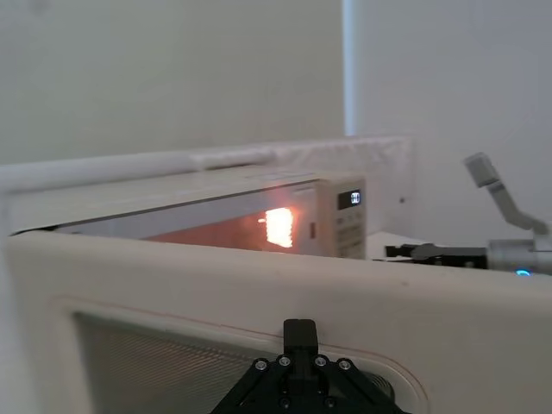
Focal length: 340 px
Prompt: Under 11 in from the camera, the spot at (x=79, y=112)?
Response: no

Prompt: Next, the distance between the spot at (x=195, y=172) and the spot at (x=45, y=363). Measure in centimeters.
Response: Close to 42.8 cm.

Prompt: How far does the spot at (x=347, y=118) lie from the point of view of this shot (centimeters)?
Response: Around 116.4 cm.

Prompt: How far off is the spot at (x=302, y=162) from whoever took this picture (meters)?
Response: About 0.826 m from the camera.

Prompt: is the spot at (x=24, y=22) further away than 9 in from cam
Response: yes

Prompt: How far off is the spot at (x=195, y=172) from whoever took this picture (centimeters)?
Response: That's 65.0 cm.

